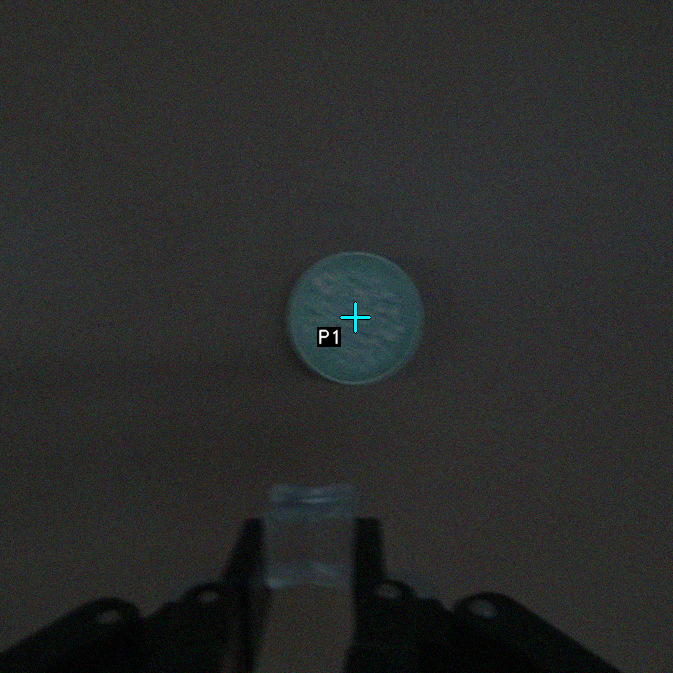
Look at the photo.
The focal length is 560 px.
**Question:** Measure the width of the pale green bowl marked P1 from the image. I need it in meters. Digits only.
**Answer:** 0.138

